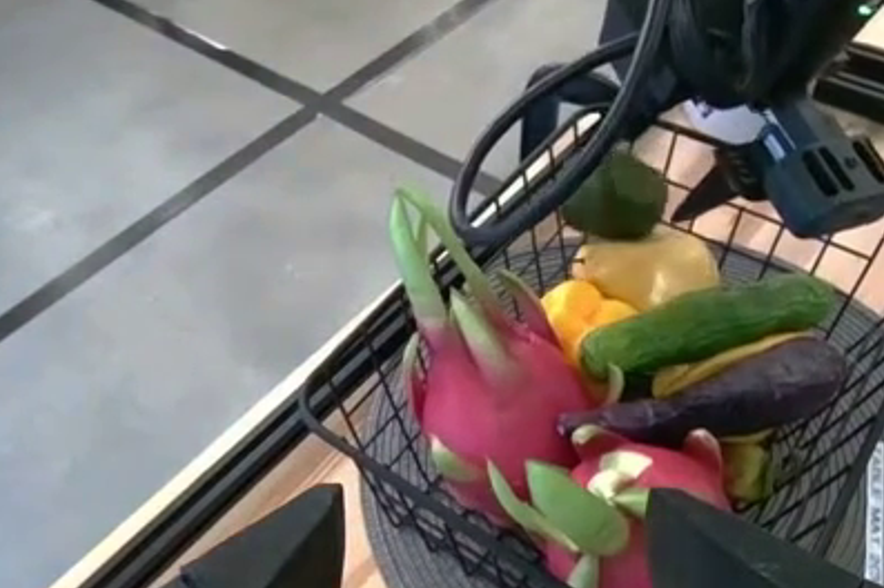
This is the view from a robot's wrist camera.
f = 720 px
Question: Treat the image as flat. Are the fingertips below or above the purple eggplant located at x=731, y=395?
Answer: In the image, the fingertips are below the purple eggplant located at x=731, y=395.

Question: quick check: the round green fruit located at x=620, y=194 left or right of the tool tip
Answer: Right!

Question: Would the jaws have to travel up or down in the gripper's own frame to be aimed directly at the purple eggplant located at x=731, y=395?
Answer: Move down.

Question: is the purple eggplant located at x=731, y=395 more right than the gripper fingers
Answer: Yes

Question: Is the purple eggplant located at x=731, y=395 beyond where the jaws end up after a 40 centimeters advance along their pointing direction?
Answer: No

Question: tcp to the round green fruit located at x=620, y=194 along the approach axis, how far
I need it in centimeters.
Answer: 33.8 centimeters ahead.

